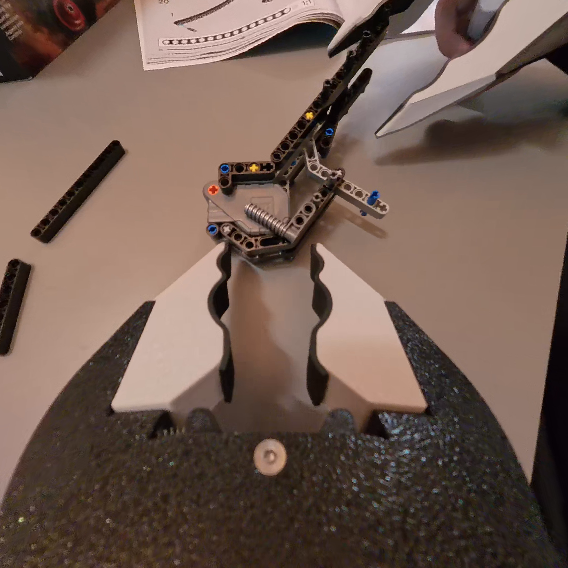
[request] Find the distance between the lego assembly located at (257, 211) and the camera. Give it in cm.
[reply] 14.2 cm
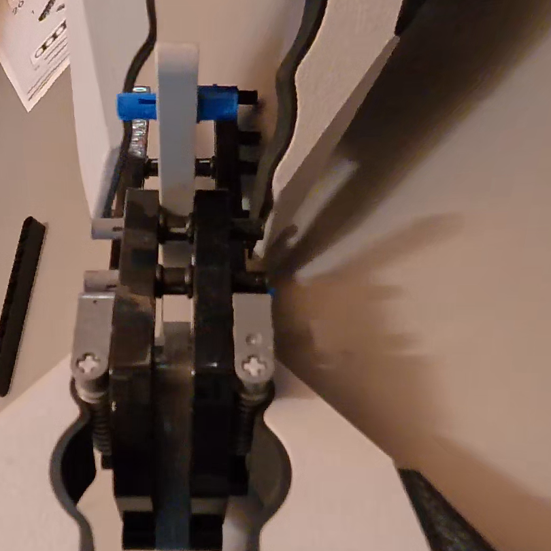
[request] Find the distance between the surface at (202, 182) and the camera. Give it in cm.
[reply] 22.5 cm
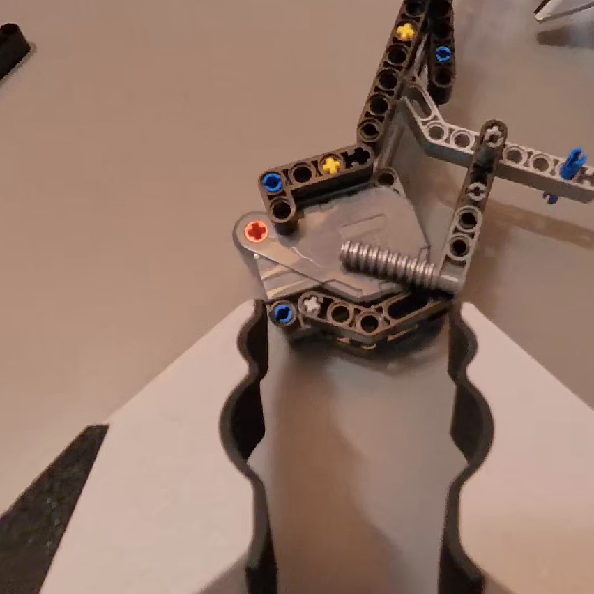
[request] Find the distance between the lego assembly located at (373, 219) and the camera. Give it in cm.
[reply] 15.1 cm
